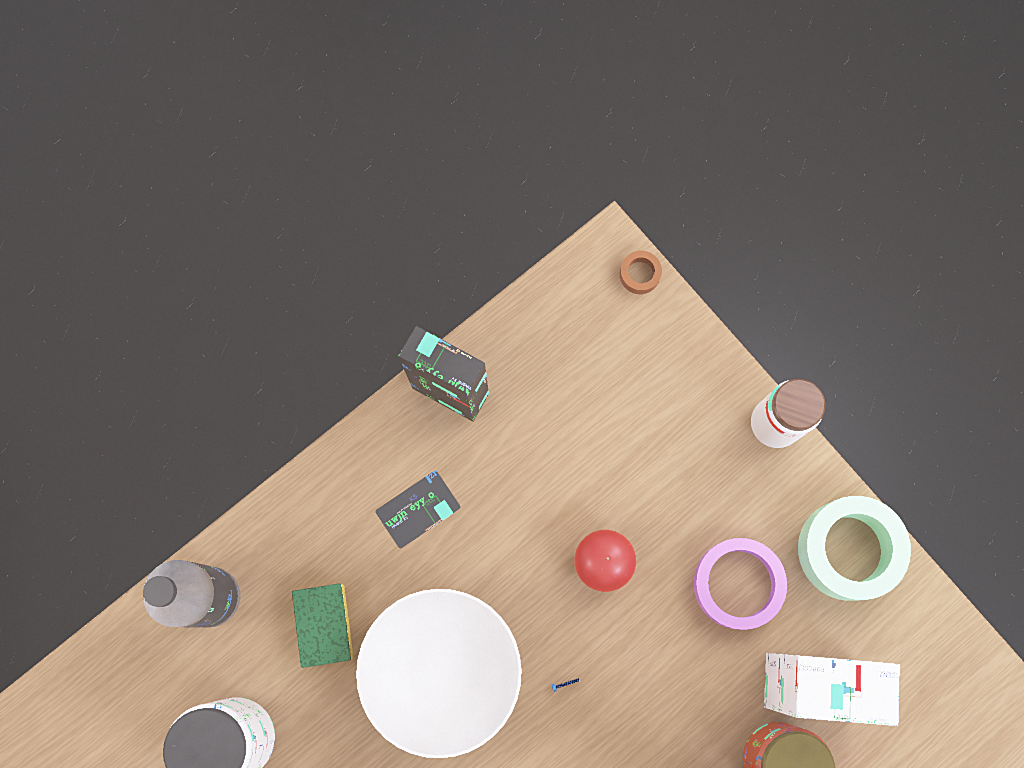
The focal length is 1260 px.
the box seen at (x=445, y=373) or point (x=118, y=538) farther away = Point (x=118, y=538).
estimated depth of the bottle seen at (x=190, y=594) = 4.2 feet.
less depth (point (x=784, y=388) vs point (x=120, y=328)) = Point (x=784, y=388).
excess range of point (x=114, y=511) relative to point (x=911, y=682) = 3.2 feet.
